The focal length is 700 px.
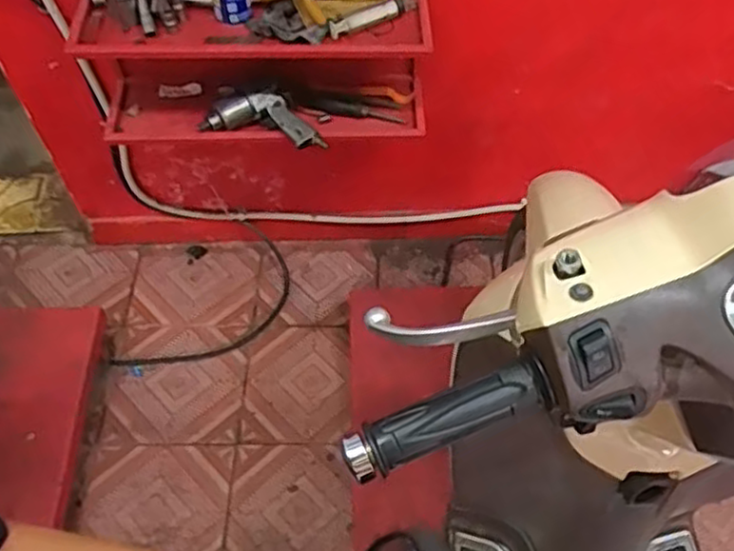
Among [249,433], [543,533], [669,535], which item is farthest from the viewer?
[249,433]

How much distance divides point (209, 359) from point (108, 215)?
0.417 m

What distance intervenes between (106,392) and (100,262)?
35.4 centimetres

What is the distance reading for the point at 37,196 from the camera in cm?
188.0

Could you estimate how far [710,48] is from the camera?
53.10 inches

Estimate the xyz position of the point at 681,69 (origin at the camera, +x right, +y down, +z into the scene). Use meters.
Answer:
(0.650, -0.424, 1.394)

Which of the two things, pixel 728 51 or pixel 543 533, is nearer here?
pixel 543 533

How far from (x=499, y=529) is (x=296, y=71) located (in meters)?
0.877

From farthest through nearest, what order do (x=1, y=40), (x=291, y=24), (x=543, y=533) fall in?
(x=1, y=40) > (x=291, y=24) > (x=543, y=533)

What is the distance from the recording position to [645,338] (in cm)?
39.6

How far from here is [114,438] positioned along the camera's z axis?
1.541 meters

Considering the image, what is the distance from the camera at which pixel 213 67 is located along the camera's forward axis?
127.3cm

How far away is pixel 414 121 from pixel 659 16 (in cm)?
51.4

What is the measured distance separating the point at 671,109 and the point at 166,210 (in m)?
1.175

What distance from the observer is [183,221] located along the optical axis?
174.1cm

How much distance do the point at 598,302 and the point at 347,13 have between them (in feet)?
3.007

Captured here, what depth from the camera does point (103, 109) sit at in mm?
1437

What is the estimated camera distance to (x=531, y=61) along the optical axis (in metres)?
1.393

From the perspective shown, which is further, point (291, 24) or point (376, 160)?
point (376, 160)

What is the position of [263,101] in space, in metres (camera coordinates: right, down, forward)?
(-0.181, -0.314, 1.298)

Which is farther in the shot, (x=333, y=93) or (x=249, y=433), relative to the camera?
(x=249, y=433)

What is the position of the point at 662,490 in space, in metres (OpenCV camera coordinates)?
(0.328, 0.238, 0.746)

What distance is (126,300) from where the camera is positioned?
67.93 inches
